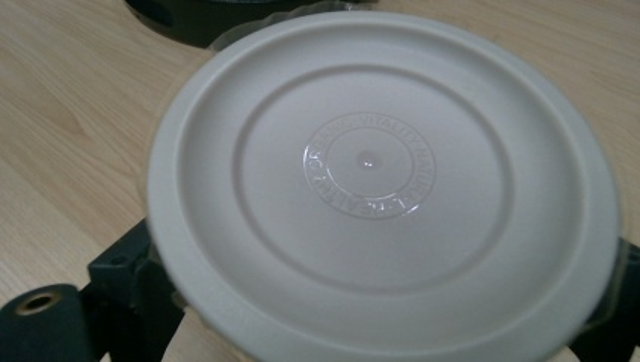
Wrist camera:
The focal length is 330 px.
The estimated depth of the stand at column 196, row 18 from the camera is 9.3 inches.
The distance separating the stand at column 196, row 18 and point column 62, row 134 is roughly 4.7 inches.
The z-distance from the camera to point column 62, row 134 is 8.0 inches.
